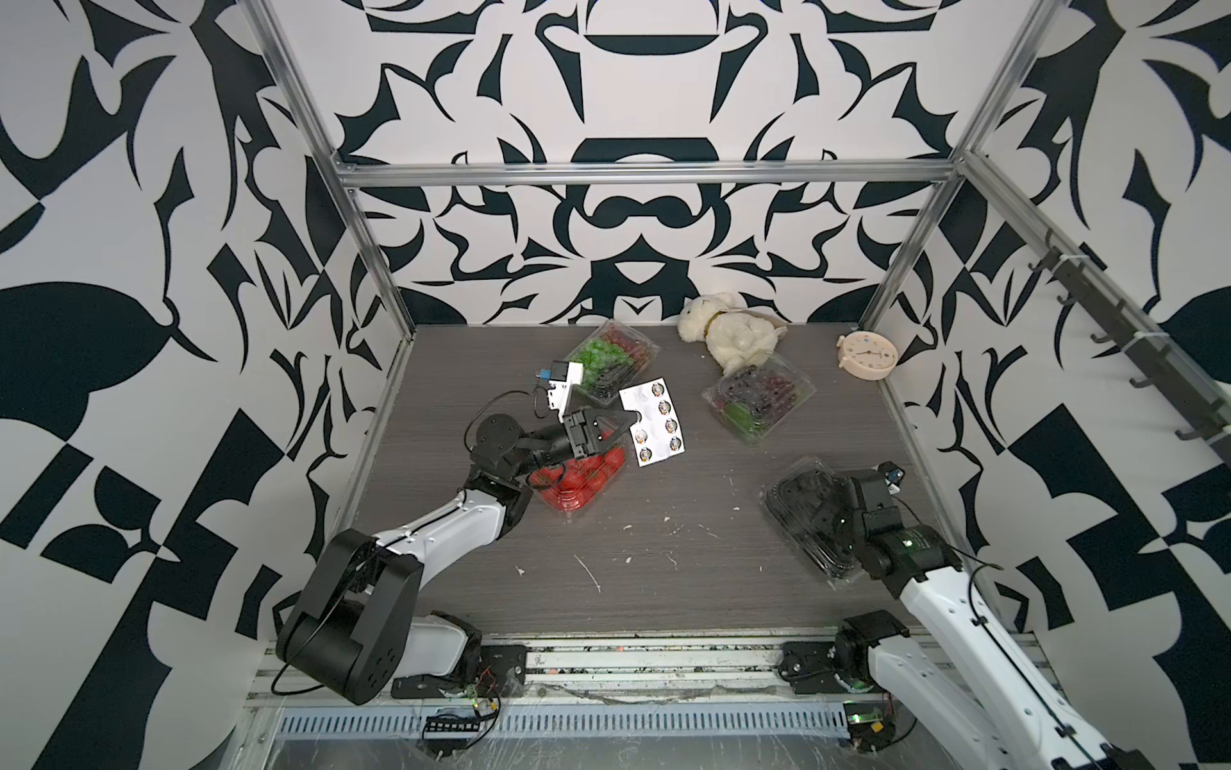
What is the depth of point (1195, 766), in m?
0.57
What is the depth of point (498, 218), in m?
1.04
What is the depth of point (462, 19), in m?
0.76
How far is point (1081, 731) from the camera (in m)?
0.42
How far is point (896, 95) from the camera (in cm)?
85.7
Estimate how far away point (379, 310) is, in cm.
116.3
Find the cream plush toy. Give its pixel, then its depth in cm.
(738, 334), 106.3 cm
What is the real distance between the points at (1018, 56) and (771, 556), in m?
0.92
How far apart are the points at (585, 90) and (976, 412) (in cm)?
92.1
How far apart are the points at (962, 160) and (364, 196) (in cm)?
116.6
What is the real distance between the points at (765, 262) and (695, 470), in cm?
51.8
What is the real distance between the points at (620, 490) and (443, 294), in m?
0.65
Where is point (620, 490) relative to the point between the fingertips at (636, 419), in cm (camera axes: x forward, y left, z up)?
23.9, 2.2, -16.0
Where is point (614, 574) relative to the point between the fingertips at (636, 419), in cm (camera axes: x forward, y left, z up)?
14.3, 3.4, -28.5
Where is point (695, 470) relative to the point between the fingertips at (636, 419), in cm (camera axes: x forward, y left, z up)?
26.7, -12.8, -12.6
